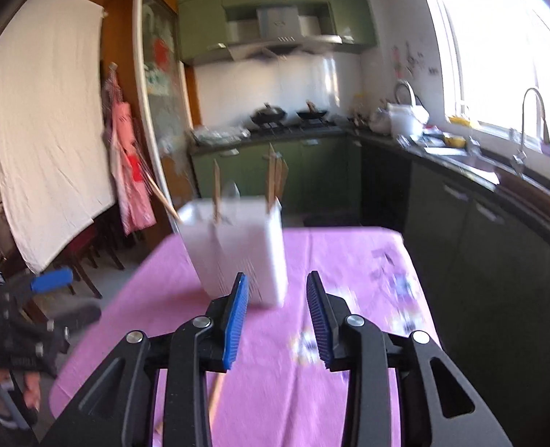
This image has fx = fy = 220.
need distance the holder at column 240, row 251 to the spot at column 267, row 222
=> about 0.059 meters
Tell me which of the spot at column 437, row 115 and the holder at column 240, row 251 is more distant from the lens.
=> the spot at column 437, row 115
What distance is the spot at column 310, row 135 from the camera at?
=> about 1.667 meters
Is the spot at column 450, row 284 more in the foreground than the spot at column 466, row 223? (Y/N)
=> N
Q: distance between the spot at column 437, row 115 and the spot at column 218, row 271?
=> about 1.701 meters
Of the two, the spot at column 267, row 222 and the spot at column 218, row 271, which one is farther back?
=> the spot at column 218, row 271
